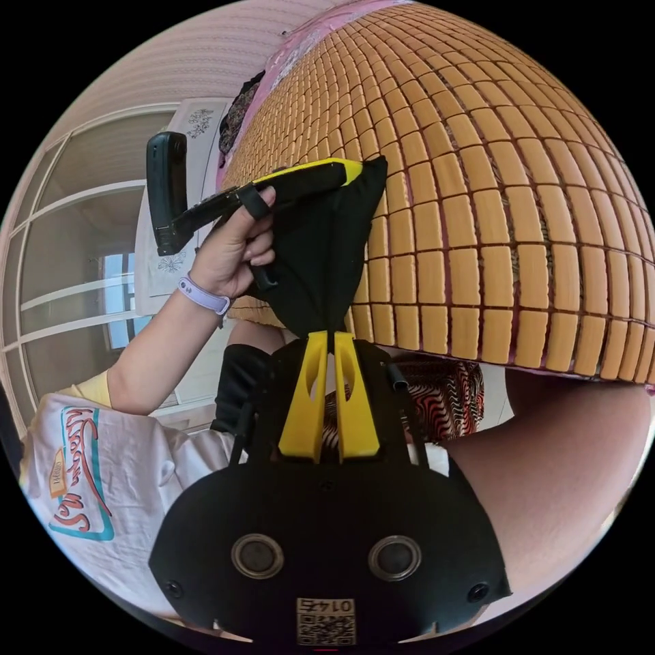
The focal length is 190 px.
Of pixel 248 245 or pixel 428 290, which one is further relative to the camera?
pixel 248 245

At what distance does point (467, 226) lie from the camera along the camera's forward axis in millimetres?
94

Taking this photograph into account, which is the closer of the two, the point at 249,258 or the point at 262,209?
the point at 262,209

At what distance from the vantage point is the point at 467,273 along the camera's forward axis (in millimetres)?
102

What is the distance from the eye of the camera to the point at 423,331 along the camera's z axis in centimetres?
13.5

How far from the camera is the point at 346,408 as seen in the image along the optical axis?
0.233ft

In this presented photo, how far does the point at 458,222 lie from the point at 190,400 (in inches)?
63.35

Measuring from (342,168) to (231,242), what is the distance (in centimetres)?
12.0

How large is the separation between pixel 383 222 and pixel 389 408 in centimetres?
14.5

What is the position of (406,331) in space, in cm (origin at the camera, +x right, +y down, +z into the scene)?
(6.3, 0.0, 14.6)

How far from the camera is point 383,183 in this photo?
0.440ft

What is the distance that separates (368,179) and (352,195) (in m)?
0.021

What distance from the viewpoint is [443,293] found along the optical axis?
0.387 ft

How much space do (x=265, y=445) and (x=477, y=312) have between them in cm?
13.7

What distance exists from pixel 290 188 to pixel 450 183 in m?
0.125

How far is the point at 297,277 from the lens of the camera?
0.198m

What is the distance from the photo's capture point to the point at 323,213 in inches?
6.75

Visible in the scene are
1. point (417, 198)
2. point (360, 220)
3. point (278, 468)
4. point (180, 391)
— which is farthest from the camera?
point (180, 391)

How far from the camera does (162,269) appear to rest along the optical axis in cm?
82.2

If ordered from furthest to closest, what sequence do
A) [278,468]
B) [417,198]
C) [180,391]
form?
[180,391] → [417,198] → [278,468]

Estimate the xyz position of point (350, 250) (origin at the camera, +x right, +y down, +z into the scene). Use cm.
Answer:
(1.9, -7.2, 15.8)

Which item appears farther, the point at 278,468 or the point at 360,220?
the point at 360,220

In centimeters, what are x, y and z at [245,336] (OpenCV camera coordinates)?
(-20.9, 1.1, 45.8)
